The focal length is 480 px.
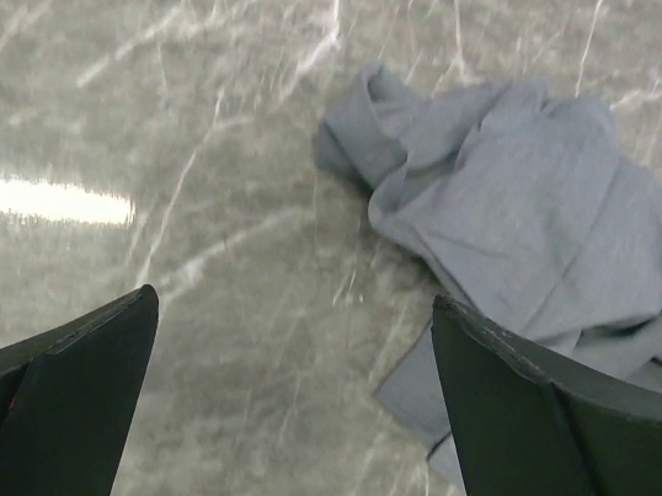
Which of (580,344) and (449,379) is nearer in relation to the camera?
(449,379)

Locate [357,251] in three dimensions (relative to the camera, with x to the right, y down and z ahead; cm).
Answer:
(1.9, 0.3, 35.0)

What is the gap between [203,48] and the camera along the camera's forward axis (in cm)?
31.0

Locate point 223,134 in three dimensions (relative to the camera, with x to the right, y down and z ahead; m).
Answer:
(-0.071, -0.074, 0.313)

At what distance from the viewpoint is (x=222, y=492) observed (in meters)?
0.305

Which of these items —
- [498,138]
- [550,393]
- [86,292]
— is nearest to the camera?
[550,393]

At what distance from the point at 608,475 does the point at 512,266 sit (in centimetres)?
24.1

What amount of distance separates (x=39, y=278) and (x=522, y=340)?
26.5 cm

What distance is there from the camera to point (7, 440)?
0.251ft

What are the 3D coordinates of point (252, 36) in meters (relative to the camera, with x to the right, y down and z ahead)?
(-0.053, -0.144, 0.324)

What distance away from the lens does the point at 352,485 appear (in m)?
0.342

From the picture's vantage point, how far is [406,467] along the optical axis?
360 millimetres

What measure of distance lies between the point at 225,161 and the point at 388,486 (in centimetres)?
25.9

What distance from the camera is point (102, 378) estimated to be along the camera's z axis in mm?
110

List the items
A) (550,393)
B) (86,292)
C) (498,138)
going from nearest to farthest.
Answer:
(550,393) < (86,292) < (498,138)

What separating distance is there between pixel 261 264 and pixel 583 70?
1.166 ft

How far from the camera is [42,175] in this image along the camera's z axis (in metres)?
0.270

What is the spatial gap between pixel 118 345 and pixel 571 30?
48.2cm

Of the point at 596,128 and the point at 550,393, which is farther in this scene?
the point at 596,128

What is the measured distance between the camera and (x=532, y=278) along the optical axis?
29.1 cm

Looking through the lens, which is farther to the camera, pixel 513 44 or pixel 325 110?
pixel 513 44

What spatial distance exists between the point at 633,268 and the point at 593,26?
0.286 m

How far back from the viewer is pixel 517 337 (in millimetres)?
107
